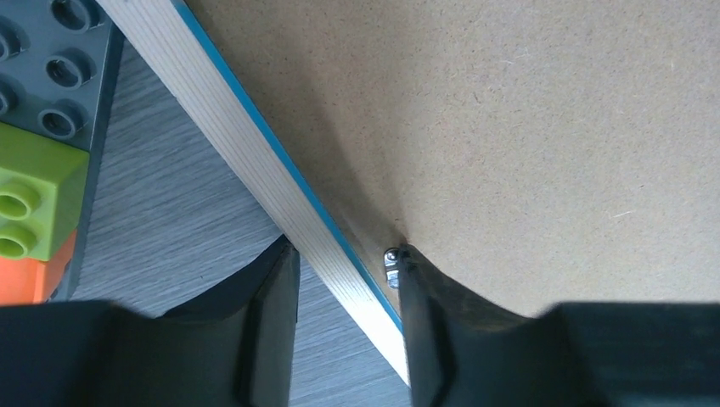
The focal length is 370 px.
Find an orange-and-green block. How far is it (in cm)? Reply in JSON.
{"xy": [43, 165], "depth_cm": 10.2}
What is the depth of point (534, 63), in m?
0.116
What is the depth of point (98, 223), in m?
0.140
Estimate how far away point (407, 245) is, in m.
0.147
